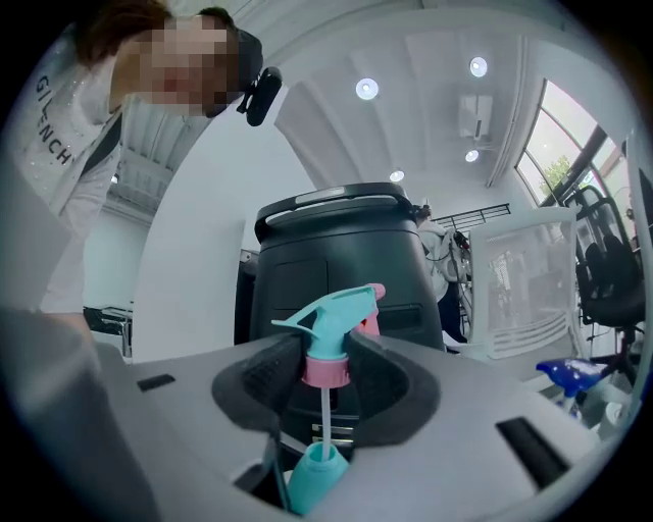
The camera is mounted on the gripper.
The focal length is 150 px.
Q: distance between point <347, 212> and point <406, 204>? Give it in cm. 16 cm
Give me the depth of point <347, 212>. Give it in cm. 41 cm
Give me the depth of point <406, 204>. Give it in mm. 362 mm
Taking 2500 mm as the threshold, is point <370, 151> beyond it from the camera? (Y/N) Y
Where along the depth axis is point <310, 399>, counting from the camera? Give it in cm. 28 cm
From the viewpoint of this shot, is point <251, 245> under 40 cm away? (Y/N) N
